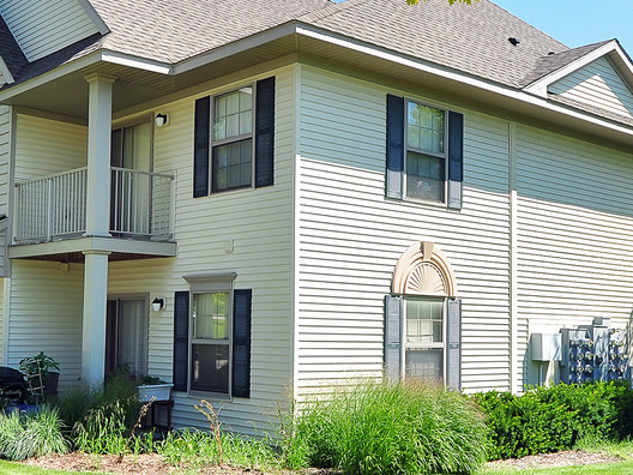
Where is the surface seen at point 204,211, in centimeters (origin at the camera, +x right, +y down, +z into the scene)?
(-180, -41, 1371)

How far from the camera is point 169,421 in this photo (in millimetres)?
13664

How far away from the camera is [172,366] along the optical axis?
13.8m

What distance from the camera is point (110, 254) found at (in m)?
13.6

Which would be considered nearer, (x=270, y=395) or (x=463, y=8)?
(x=270, y=395)

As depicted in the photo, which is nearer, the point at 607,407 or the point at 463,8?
the point at 607,407

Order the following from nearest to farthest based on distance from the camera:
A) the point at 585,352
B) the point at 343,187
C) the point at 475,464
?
the point at 475,464 < the point at 343,187 < the point at 585,352

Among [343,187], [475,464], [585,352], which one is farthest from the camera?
[585,352]

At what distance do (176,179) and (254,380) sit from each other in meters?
3.82

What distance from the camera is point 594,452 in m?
13.3

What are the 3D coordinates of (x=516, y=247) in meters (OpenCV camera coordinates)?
(3.57, 0.19, 15.64)

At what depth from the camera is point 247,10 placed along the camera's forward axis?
54.5ft

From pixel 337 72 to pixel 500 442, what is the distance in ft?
19.2

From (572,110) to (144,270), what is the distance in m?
8.24

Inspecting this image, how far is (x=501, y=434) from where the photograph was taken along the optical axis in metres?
12.2

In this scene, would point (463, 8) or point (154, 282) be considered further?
point (463, 8)

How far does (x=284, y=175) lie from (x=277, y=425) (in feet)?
11.7

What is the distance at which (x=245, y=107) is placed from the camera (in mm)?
13370

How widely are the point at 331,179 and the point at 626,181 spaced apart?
8513mm

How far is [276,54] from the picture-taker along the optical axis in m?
12.6

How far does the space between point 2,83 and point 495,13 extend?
1039 cm

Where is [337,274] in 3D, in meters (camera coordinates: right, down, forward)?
(0.30, 0.54, 12.73)

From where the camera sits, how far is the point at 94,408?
12224 millimetres
